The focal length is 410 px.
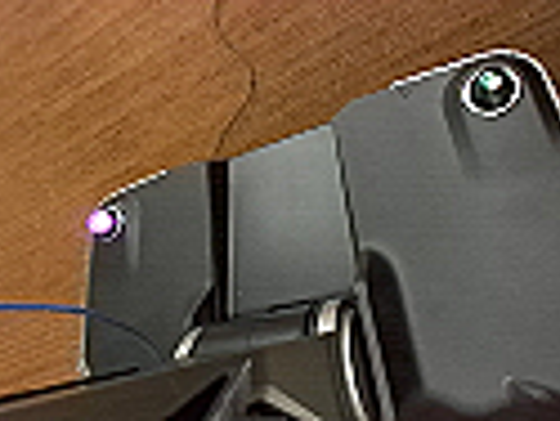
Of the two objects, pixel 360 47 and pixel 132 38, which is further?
pixel 132 38

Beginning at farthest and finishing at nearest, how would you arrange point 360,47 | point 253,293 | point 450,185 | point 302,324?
point 360,47
point 253,293
point 450,185
point 302,324

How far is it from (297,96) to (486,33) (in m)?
0.353

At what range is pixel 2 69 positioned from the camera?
1228 millimetres

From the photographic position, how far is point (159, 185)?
1.952ft

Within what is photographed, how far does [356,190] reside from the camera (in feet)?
1.497

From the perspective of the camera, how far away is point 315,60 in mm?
798

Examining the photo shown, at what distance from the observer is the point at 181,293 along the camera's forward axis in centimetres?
53.3

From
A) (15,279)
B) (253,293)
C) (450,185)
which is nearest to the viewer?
(450,185)

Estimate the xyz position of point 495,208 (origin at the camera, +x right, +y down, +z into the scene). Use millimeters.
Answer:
(215, -2, 388)

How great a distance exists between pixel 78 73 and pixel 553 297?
3.770 feet

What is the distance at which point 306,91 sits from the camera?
800mm

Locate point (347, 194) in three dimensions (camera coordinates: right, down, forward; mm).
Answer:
(79, -18, 469)

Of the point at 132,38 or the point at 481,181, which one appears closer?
the point at 481,181

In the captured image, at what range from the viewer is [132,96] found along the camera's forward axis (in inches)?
39.47

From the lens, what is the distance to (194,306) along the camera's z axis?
0.518 metres

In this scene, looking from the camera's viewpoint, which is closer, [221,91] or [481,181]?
[481,181]

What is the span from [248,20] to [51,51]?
0.611 meters

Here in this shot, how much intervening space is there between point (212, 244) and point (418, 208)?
0.263 m

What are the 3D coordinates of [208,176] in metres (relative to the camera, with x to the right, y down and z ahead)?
(-0.096, -0.046, 0.562)

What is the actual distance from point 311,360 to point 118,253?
1.265 feet

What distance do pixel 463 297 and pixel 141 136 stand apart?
0.825 meters

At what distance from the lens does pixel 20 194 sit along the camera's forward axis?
3.747ft
